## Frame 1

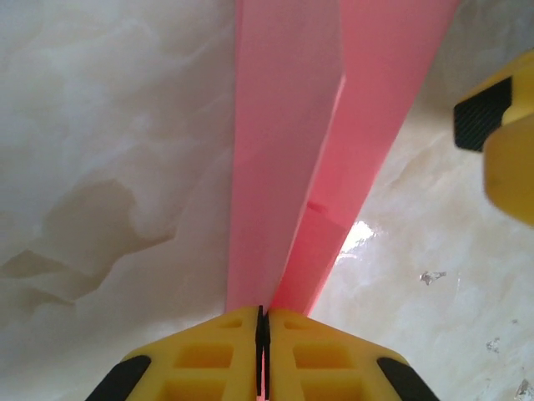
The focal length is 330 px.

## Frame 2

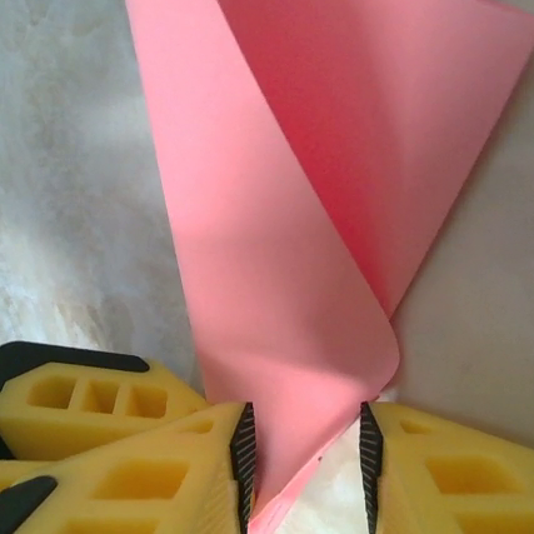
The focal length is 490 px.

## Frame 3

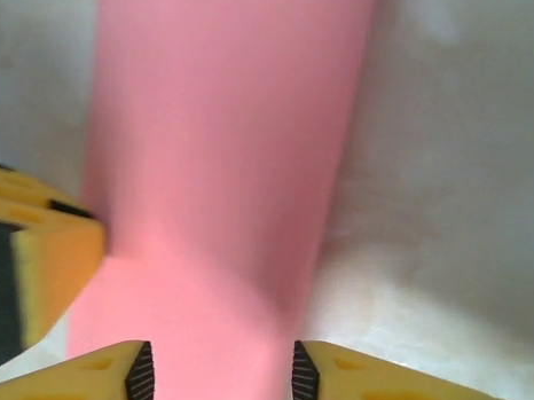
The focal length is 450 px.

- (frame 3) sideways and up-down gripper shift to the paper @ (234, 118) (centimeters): right 0 and up 4
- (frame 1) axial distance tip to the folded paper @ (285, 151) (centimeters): 2
